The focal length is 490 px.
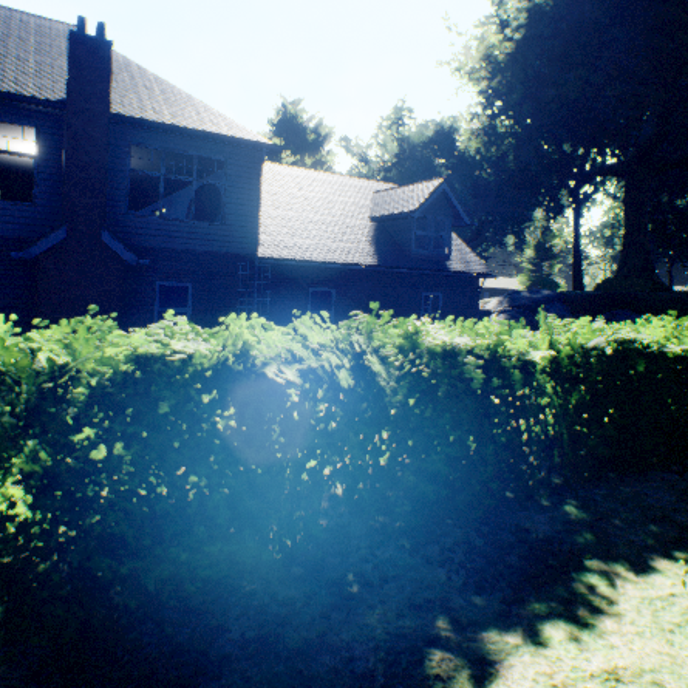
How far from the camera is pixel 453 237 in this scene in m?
22.1

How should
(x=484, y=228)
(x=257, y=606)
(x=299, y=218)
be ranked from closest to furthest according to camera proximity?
1. (x=257, y=606)
2. (x=299, y=218)
3. (x=484, y=228)

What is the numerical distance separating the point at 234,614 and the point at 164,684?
75 centimetres

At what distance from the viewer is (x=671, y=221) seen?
50.0 meters

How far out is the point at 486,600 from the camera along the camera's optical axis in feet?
16.2

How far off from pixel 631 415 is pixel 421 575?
17.7 ft

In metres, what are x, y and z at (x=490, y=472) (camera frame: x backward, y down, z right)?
(-6.46, 1.51, 1.76)

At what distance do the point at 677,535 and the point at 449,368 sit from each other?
11.2 feet

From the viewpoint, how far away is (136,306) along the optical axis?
13.2m

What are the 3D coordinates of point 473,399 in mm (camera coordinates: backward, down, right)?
(-6617, 659, 1628)

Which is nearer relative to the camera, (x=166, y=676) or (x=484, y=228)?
(x=166, y=676)

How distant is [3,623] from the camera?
156 inches

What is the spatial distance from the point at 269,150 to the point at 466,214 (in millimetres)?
8641

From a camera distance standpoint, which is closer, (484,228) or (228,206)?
(228,206)

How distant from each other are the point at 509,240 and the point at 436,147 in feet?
73.5

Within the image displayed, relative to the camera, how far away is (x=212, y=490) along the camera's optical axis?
4808mm

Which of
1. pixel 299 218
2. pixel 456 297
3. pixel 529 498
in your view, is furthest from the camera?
pixel 456 297

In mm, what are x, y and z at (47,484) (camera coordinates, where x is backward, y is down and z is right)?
(-4054, 1144, -2459)

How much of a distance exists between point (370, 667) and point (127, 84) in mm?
15427

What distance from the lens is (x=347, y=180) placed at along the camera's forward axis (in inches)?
869

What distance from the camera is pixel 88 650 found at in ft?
13.4

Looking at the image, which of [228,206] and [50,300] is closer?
[50,300]

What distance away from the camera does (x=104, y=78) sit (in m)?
11.3
